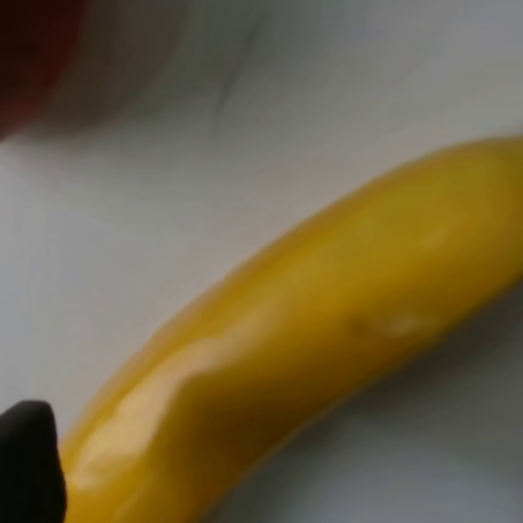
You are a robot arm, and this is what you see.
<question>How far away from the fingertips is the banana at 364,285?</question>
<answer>28 millimetres</answer>
